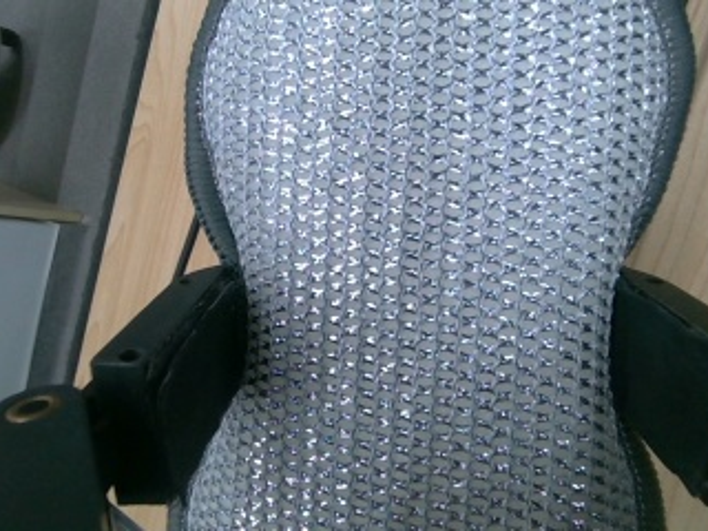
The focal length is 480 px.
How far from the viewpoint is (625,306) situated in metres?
0.079

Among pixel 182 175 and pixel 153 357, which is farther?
pixel 182 175

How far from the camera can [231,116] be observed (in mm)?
86

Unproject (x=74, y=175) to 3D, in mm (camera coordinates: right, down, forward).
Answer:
(-826, -265, 1423)

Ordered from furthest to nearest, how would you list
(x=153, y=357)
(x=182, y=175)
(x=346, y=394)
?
(x=182, y=175)
(x=346, y=394)
(x=153, y=357)

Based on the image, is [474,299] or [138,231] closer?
[474,299]

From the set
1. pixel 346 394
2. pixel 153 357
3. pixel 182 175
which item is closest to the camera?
pixel 153 357

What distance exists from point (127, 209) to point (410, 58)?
0.364 m

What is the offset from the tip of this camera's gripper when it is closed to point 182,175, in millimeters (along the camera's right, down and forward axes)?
(-140, -75, 249)

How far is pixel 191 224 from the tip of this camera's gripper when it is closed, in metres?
0.278

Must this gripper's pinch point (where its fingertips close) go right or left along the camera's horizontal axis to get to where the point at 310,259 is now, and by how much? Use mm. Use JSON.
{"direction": "left", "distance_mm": 19}

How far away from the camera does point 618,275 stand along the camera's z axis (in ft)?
0.269

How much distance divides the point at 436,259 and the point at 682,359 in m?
0.039

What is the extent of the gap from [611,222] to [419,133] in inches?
1.42

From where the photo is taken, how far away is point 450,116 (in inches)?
3.19

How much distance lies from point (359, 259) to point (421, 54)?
3.6cm

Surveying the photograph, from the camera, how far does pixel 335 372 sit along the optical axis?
8.5cm

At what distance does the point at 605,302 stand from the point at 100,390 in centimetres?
7.9

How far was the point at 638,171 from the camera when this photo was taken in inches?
3.17

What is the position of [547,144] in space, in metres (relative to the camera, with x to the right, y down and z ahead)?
(0.032, -0.020, 0.079)

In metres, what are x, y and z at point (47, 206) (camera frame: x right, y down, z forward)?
(-0.870, -0.167, 1.368)

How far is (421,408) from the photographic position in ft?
0.272

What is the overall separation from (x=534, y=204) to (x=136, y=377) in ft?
0.216

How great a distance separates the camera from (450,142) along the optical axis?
3.21 inches

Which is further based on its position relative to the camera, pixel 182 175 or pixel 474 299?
pixel 182 175

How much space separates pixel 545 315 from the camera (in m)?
0.081

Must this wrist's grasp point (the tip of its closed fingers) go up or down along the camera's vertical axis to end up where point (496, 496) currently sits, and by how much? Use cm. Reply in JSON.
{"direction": "down", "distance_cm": 3.2}
